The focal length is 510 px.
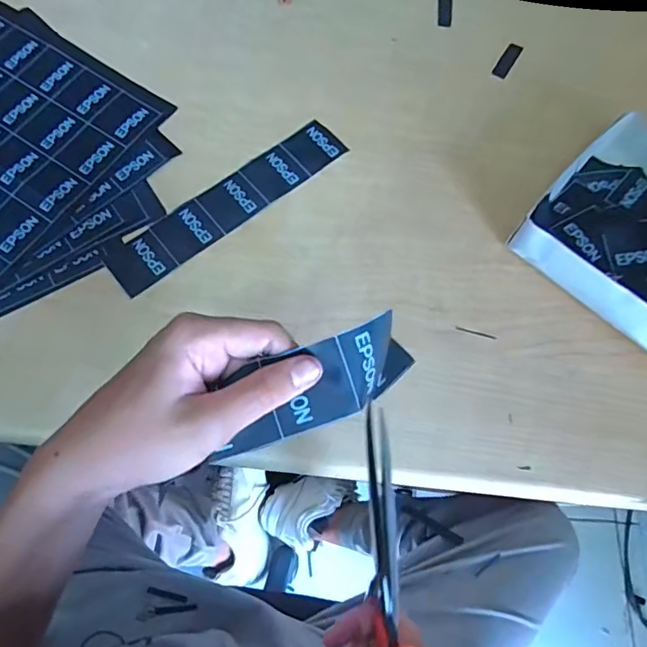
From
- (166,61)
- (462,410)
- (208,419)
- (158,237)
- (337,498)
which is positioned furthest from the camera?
(337,498)

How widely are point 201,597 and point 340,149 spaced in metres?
0.451

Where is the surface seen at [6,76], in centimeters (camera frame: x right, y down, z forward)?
(-25.7, -20.0, 40.5)

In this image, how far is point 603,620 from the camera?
37.74 inches

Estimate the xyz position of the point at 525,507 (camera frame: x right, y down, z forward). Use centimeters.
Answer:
(25.9, 23.5, 65.5)

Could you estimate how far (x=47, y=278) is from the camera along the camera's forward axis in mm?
348

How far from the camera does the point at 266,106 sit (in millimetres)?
403

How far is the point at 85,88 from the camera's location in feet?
1.319

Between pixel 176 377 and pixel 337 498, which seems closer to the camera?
pixel 176 377

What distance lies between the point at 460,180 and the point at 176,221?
0.214 metres

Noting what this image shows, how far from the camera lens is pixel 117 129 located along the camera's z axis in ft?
1.278

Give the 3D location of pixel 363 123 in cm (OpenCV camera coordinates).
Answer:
(3.2, -15.8, 40.1)

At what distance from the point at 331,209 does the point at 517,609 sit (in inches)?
19.61

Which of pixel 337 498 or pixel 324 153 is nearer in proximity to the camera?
pixel 324 153

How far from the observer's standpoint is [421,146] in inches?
15.51

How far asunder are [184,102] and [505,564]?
584 millimetres

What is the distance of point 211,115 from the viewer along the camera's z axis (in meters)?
0.399

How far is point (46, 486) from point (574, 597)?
1.068 metres

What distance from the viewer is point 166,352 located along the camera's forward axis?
0.224 metres

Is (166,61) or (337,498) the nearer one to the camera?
(166,61)

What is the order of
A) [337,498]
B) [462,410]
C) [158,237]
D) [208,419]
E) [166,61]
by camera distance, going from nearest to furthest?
[208,419], [462,410], [158,237], [166,61], [337,498]

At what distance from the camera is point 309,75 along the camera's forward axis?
0.416m

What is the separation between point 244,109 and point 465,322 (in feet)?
0.784
